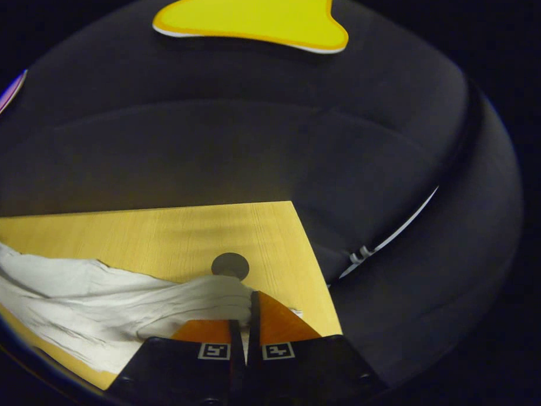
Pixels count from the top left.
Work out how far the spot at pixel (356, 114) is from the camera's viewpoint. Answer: 7.5 inches
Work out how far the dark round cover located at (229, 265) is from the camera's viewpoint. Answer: 10.5 inches
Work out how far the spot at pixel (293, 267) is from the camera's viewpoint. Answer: 11.1 inches
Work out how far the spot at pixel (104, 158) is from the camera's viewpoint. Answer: 6.3 inches
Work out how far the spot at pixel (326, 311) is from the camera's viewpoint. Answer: 9.0 inches
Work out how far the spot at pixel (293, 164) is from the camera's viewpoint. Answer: 10.4 inches
